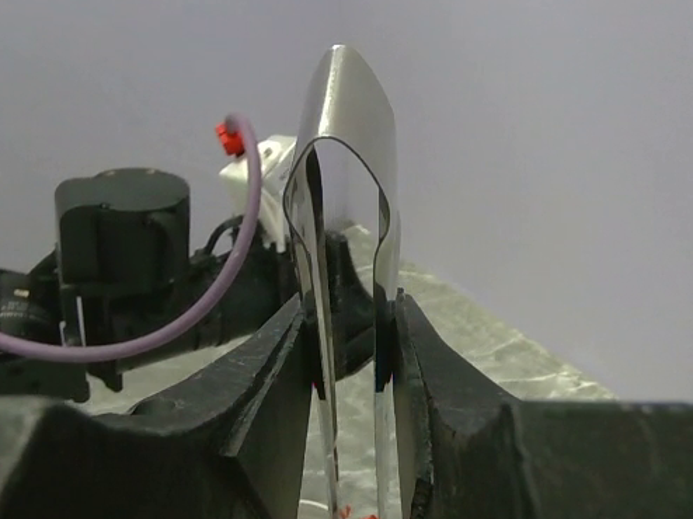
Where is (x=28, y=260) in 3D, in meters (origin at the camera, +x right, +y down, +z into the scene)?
(-0.367, 0.000, 0.651)

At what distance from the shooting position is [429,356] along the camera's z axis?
0.097 meters

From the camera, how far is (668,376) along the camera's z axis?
1.859 feet

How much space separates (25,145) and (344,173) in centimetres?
46.3

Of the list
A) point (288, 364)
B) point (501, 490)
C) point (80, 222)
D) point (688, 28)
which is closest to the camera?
point (501, 490)

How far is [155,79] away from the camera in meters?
0.647

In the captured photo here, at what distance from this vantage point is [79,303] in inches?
11.93

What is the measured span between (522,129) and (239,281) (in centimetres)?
39.2

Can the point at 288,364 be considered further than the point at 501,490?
Yes

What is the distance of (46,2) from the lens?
1.796 ft

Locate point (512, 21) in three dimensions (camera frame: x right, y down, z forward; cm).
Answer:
(17.4, -24.8, 55.6)

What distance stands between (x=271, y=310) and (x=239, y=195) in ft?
0.259

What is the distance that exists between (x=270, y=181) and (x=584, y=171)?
14.43 inches

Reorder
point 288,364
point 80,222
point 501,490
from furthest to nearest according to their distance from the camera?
point 80,222
point 288,364
point 501,490

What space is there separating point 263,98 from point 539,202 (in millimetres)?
391

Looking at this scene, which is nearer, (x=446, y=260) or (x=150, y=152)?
(x=150, y=152)

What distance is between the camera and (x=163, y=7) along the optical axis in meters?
0.616

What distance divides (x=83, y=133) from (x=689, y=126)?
2.024 ft

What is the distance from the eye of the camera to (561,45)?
0.523 meters

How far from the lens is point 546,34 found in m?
0.531

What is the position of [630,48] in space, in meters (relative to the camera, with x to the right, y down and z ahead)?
(0.254, -0.189, 0.471)

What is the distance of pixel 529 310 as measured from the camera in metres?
0.690

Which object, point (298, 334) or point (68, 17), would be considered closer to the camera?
point (298, 334)
